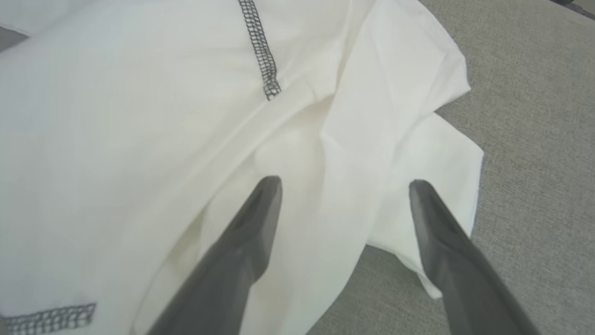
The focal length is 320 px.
What is the depth value of the spot at column 272, row 40? I need it in mm. Tell me briefly.
Answer:
It's about 162 millimeters away.
What is the depth value of the spot at column 583, row 282? I need it in mm. Tell me briefly.
Answer:
It's about 159 millimeters away.
What is the depth value of the spot at column 173, row 109? I need it in mm. Tell me briefly.
Answer:
It's about 152 millimeters away.
What is the depth value of the spot at column 386, row 220? I need it in mm. Tell me briefly.
Answer:
It's about 155 millimeters away.
